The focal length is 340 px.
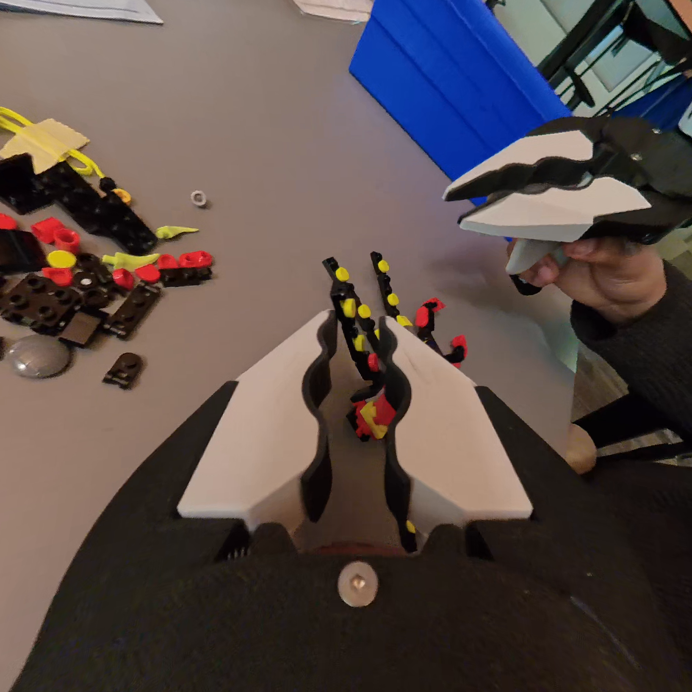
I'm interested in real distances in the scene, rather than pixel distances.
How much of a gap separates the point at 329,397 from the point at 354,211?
15.6 cm

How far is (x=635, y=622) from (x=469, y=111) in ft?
1.35

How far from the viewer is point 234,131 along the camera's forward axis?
231 mm

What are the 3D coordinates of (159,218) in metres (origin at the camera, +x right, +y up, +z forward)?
(-0.090, 0.062, 0.174)

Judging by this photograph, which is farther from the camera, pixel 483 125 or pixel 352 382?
pixel 483 125

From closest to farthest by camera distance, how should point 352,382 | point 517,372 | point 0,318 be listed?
1. point 0,318
2. point 352,382
3. point 517,372

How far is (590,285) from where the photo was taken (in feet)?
0.84

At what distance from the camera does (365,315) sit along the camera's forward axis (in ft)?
0.66

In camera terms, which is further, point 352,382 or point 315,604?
point 352,382

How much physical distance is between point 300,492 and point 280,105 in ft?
0.98

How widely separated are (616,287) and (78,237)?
0.32 m

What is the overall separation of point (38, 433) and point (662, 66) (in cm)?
325.3

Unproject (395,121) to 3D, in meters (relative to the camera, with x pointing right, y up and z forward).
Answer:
(0.056, 0.247, 0.379)

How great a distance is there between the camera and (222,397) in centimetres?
9.2

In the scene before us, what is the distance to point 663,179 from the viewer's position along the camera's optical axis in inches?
7.04

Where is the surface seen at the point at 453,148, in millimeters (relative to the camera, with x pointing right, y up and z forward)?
(119, 215, 371)

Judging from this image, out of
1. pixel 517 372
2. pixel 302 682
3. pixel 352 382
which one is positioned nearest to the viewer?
pixel 302 682

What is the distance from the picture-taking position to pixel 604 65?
420.8 centimetres

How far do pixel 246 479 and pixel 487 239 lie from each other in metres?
0.39

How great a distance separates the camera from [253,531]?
0.06 m

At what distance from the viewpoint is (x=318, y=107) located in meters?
0.30

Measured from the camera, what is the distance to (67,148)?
0.16 metres
